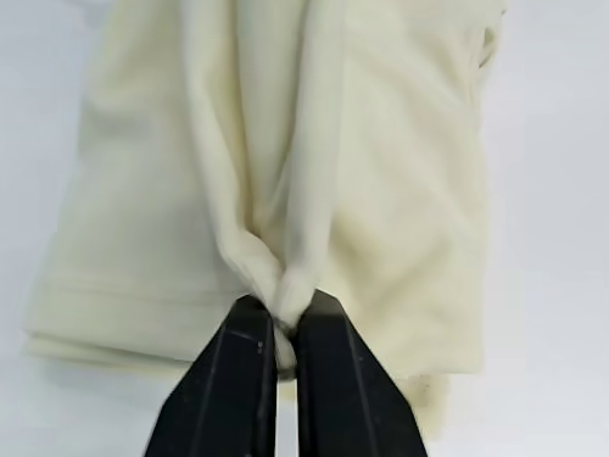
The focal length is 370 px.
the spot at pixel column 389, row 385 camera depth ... 62 millimeters
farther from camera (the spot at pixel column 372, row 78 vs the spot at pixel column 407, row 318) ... the spot at pixel column 372, row 78
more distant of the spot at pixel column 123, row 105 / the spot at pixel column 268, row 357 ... the spot at pixel column 123, row 105
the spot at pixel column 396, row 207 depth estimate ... 135 millimeters
